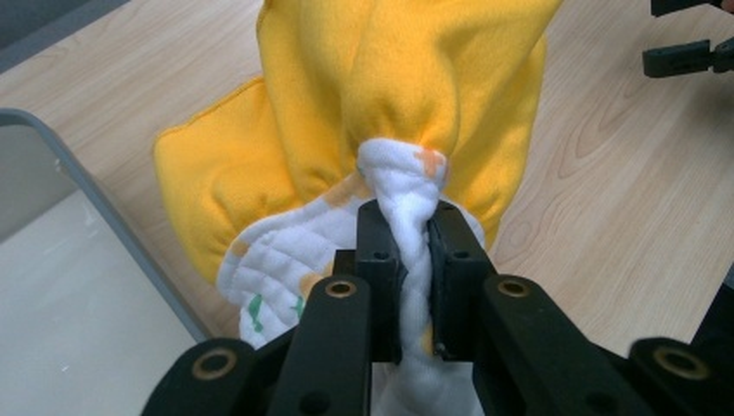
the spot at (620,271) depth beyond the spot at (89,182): 66 millimeters
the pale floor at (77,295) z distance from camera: 276 millimeters
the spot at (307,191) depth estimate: 118 millimeters
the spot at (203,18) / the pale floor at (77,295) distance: 295 millimeters
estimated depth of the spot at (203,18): 396 millimeters
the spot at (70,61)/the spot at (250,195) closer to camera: the spot at (250,195)
